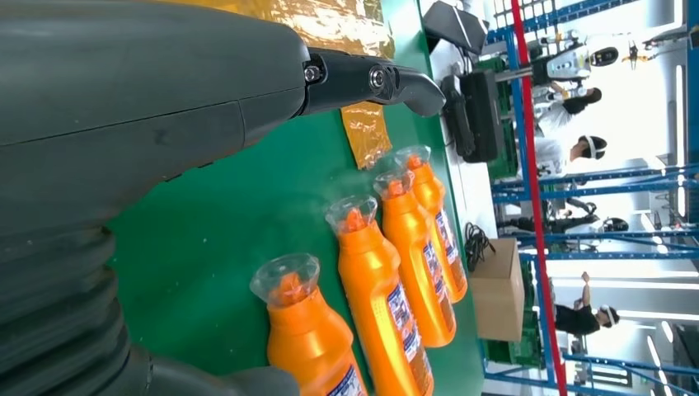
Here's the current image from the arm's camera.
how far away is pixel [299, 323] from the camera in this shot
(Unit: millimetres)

Pixel [299, 323] sits about 301 mm away.

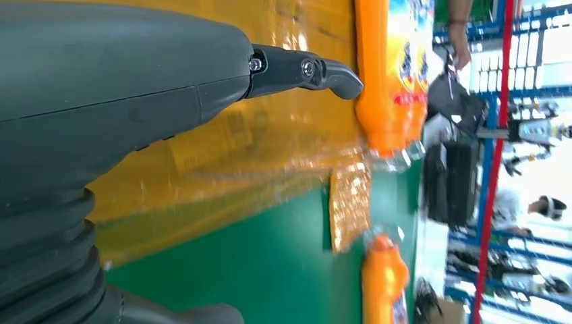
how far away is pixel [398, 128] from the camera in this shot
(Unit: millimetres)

Pixel [398, 128] sits about 394 mm away.

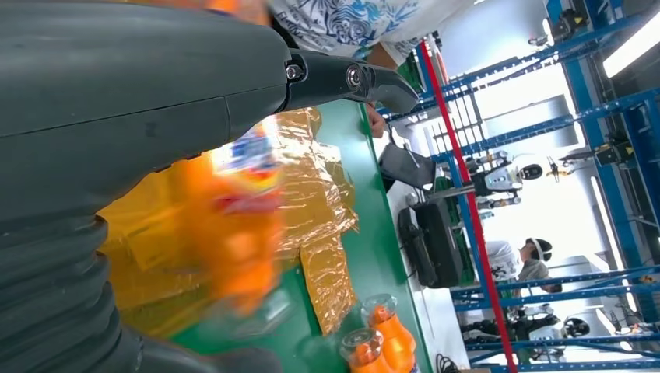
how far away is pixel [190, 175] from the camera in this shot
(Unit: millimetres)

Pixel [190, 175] sits about 294 mm away.

